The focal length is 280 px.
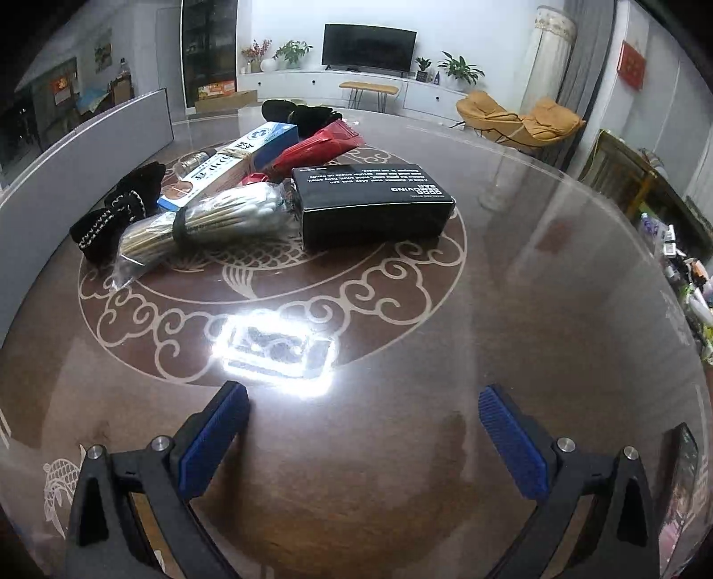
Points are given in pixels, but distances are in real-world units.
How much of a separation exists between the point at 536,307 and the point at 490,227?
0.315ft

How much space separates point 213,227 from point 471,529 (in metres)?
0.23

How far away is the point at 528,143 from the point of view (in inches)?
62.12

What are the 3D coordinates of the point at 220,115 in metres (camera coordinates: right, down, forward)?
(-0.304, -0.411, 0.434)

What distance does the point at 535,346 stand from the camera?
0.16 m

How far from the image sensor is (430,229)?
0.20 m

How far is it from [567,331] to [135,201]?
37.0 centimetres

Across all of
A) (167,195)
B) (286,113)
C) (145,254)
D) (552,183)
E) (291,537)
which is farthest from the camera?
(552,183)

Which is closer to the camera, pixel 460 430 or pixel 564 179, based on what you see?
pixel 460 430

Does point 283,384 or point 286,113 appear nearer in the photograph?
point 283,384

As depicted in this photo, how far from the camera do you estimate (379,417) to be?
12.5 cm

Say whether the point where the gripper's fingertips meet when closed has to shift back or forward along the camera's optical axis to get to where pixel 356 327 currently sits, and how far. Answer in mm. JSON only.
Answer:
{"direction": "forward", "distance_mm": 25}

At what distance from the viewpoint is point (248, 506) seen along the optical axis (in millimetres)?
91

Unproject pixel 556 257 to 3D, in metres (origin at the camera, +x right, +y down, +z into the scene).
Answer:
(0.203, -0.049, 0.230)

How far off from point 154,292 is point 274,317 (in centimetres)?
9.5

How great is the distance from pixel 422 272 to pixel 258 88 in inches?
125.78

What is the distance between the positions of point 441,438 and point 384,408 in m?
0.03

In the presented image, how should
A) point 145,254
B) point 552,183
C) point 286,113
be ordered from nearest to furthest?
1. point 145,254
2. point 286,113
3. point 552,183

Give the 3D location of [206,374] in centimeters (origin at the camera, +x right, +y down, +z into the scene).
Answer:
(-8.2, 3.7, 12.6)

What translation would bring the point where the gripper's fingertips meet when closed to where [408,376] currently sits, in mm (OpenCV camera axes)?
(24, 1, 11)

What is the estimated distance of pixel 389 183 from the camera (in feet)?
0.62

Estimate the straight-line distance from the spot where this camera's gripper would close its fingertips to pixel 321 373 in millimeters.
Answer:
22

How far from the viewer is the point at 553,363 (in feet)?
0.50

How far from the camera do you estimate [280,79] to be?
2.02m

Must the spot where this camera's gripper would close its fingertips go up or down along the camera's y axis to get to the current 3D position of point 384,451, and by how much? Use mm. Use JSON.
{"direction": "down", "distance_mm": 32}

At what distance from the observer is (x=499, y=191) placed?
0.980ft

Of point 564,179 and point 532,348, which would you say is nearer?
point 532,348
